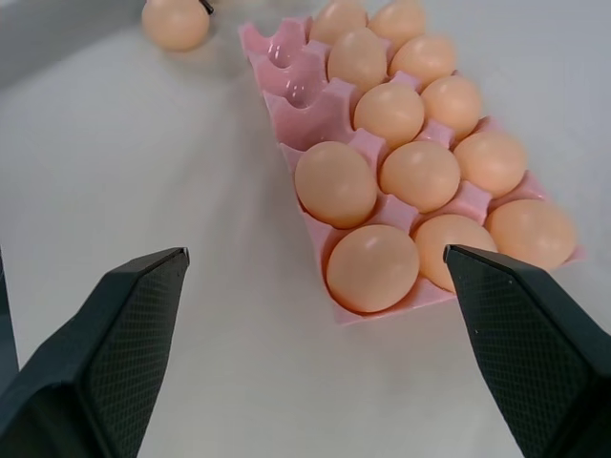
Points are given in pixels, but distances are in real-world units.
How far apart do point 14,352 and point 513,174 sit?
0.27 metres

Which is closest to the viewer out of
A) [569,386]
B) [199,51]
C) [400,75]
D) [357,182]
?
[569,386]

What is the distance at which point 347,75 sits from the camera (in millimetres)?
239

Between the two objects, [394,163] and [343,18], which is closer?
[394,163]

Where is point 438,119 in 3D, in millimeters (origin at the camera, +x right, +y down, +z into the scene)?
(83, -66, 227)

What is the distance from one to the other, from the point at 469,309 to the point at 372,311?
0.09 m

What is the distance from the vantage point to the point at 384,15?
27.4 cm

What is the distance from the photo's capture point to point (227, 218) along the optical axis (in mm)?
220

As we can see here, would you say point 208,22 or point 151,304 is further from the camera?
point 208,22

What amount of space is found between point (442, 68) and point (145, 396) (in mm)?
255

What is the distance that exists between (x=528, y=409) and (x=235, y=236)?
0.555ft

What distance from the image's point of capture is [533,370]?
6.6 cm

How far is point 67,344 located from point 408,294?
0.14 metres

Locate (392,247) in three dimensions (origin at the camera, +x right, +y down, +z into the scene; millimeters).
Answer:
(42, 9, 172)

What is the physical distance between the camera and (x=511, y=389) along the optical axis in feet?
0.24

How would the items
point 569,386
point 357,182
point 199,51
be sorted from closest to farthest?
point 569,386, point 357,182, point 199,51

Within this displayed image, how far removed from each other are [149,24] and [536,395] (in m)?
0.34

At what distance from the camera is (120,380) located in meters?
0.06

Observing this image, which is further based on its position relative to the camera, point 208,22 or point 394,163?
point 208,22

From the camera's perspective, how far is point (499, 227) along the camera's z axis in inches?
7.64

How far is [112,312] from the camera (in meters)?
0.06

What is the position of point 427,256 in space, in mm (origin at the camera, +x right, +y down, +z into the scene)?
(60, 13, 179)

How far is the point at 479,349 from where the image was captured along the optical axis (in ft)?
0.28
